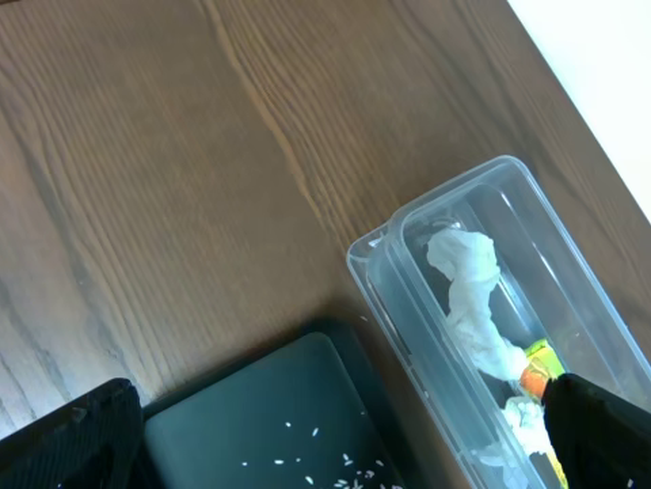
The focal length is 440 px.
The 3D distance between pixel x=610, y=246 and pixel x=144, y=461 comes to 49.9 centimetres.
The 3D distance between pixel x=628, y=49 and pixel x=114, y=250 comes to 53.1 centimetres.
The 3D distance between pixel x=121, y=364 and pixel x=126, y=50 comes to 27.5 centimetres.
The scene depth at pixel x=126, y=50 is 40.2 centimetres.
